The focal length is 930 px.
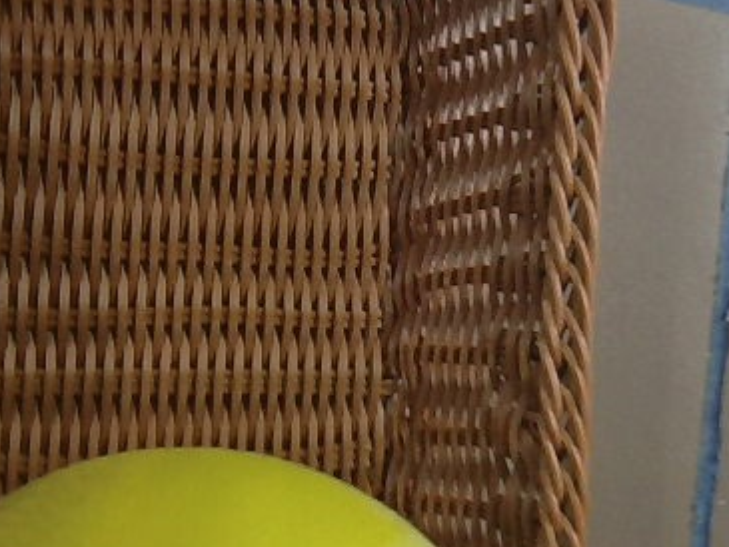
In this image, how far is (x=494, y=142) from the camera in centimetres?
26.8

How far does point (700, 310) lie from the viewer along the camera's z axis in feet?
1.106

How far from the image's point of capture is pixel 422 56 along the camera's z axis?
0.293m

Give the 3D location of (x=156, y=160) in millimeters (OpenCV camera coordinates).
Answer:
(-62, -34, 281)

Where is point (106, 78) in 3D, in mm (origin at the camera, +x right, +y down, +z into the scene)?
(-75, -57, 275)

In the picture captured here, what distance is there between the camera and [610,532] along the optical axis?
0.327 metres

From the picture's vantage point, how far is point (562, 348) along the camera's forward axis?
0.817 ft

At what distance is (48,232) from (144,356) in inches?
1.77

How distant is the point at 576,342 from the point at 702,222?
0.387 feet

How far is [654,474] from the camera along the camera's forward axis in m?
0.332

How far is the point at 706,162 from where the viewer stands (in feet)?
1.108

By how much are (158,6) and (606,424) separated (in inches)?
8.00

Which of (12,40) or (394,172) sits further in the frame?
(394,172)

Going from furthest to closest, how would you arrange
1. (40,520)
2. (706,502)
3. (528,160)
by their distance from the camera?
(706,502)
(528,160)
(40,520)

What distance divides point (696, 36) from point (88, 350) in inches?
9.35

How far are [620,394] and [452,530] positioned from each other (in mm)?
92

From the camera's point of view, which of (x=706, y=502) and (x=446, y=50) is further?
(x=706, y=502)

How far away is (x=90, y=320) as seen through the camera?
0.275m

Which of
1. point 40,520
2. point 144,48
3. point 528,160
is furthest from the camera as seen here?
point 144,48

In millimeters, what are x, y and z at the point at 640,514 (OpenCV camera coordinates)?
(100, 87, 330)

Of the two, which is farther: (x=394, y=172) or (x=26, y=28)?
(x=394, y=172)

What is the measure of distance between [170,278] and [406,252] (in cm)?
7.2

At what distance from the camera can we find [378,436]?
293 millimetres
